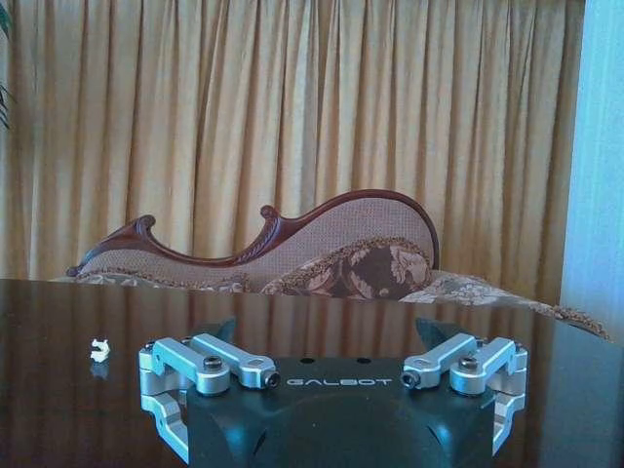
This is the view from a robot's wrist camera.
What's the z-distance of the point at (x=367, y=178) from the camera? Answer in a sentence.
The camera sees the point at (x=367, y=178) at a depth of 2.35 m.
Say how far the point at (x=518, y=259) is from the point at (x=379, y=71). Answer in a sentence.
The 3D distance between the point at (x=518, y=259) and the point at (x=379, y=71) comes to 1.46 m.
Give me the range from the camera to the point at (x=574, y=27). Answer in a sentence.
Measured from the camera, the point at (x=574, y=27) is 2.34 m away.
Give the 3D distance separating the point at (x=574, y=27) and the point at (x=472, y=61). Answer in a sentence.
The 3D distance between the point at (x=574, y=27) and the point at (x=472, y=61) comes to 0.67 m.
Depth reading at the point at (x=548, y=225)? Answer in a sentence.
The distance from the camera to the point at (x=548, y=225) is 2.38 m.
